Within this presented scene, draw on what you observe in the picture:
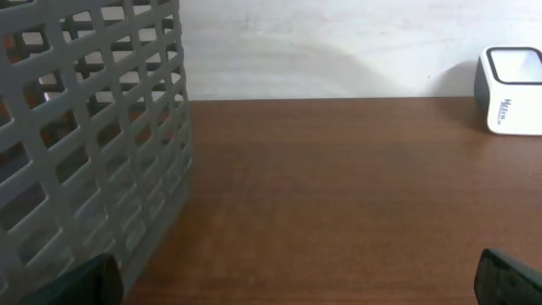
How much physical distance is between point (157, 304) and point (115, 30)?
21.2cm

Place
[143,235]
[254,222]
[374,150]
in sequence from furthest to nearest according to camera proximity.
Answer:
[374,150], [254,222], [143,235]

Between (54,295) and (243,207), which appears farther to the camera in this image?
(243,207)

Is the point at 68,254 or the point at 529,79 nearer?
the point at 68,254

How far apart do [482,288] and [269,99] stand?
0.581 metres

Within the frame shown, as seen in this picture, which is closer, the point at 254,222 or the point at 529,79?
the point at 254,222

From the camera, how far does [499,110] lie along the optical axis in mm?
453

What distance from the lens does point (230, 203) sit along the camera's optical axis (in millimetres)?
405

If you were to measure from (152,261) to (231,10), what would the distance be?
41.1 centimetres

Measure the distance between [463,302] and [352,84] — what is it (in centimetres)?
41.7

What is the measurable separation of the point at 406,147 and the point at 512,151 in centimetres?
13.1

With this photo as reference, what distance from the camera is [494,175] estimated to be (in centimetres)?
39.8

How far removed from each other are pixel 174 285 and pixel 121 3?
22.4cm

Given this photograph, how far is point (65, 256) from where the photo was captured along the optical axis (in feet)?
0.674

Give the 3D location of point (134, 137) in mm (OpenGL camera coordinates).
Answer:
(-95, 11, -263)

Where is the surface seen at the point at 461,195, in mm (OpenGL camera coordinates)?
(205, -46, -375)

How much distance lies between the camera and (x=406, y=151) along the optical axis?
458 mm

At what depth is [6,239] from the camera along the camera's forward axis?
0.169 meters

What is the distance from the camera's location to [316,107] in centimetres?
60.3

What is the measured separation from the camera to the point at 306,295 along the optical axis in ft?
0.960

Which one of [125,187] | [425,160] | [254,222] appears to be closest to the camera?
[125,187]

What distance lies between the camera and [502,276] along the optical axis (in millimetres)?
80

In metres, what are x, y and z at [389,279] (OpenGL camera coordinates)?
(0.099, -0.106, -0.295)
